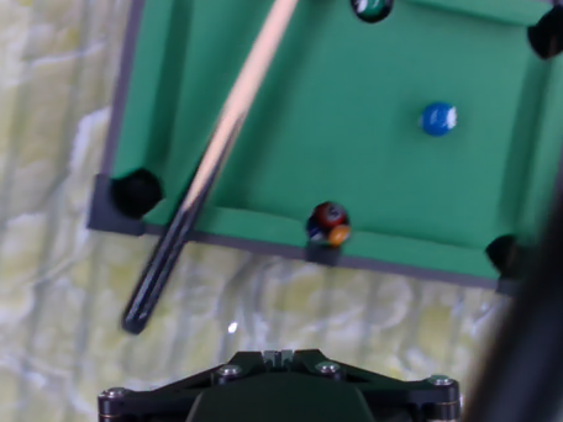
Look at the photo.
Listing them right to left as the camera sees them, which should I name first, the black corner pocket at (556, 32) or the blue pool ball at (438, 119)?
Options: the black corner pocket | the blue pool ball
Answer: the black corner pocket
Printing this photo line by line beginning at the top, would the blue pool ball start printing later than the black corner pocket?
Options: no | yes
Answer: yes
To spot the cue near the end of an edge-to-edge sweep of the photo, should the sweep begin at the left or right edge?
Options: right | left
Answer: right
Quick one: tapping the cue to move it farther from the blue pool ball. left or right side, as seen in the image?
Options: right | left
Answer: right
